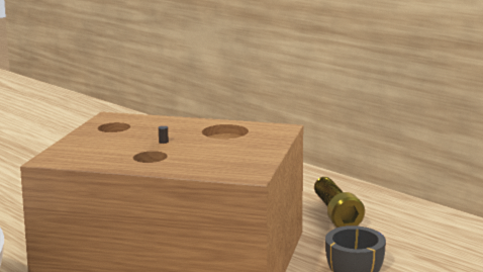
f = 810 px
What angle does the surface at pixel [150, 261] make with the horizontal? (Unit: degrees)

90

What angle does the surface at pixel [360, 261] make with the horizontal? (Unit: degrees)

87

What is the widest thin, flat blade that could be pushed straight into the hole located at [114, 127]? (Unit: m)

0.022

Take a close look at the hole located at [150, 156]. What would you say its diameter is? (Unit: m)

0.020

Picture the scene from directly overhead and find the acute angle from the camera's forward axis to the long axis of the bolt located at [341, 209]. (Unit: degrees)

13

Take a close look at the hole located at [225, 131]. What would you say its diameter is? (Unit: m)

0.030

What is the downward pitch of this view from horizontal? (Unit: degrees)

18

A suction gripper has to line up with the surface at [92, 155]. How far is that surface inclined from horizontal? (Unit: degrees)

0

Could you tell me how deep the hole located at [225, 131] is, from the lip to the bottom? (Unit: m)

0.007

